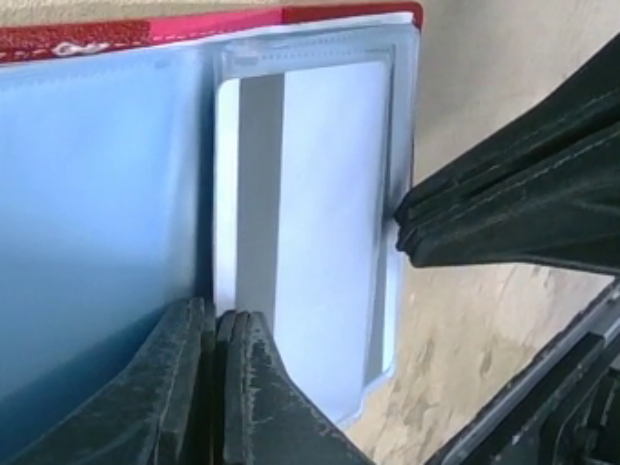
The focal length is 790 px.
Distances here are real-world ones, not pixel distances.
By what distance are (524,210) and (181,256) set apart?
3.15 inches

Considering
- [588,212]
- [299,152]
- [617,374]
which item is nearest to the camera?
[299,152]

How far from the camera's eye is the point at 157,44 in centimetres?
12.7

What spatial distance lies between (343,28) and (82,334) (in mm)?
83

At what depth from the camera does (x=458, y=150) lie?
0.263m

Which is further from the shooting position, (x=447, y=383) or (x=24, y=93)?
(x=447, y=383)

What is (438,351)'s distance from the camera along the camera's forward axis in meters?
0.293

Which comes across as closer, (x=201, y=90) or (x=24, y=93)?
(x=24, y=93)

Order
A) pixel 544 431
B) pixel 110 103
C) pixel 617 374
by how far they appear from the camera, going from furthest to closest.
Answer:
pixel 617 374 → pixel 544 431 → pixel 110 103

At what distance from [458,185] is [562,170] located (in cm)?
2.3

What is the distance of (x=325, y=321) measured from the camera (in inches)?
7.06

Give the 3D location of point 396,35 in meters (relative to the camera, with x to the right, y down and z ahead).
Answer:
(0.020, -0.045, 0.178)

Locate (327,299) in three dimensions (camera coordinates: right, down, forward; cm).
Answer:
(0.4, 1.5, 17.7)

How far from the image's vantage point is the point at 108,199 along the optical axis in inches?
4.78

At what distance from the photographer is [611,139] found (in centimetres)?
16.6

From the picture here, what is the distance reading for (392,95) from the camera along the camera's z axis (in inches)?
7.17

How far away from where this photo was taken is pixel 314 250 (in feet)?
0.554

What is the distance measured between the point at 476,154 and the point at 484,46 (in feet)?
0.308

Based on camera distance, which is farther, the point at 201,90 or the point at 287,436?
the point at 201,90

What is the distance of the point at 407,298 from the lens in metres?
0.257

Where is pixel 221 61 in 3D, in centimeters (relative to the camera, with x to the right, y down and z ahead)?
(-1.6, -3.0, 13.5)

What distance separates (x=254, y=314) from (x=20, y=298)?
4.0 centimetres

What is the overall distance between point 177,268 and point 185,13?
46 mm
